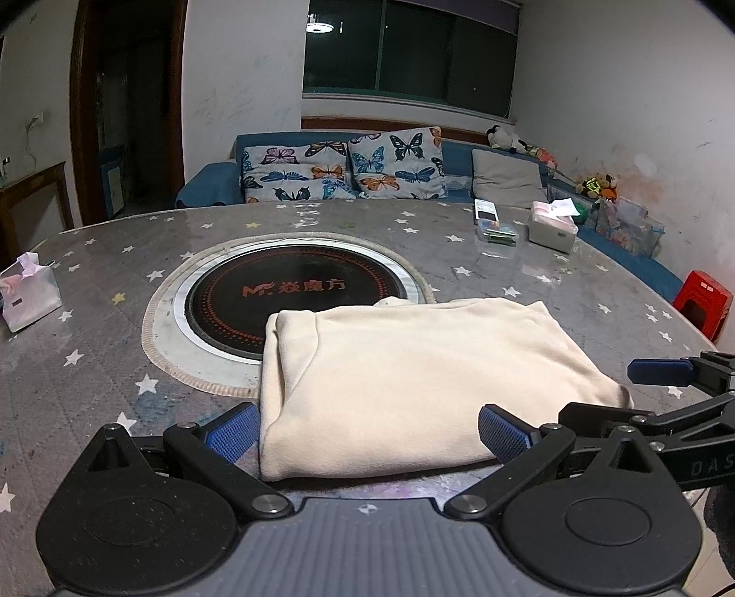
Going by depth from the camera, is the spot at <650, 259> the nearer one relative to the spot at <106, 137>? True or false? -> True.
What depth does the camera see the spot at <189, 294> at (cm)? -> 34 centimetres.
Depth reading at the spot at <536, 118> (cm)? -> 242 centimetres.
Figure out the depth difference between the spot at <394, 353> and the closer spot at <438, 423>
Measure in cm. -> 4 centimetres.
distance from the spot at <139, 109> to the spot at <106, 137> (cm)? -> 49 centimetres.
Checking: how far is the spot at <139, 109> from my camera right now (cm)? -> 253 centimetres.
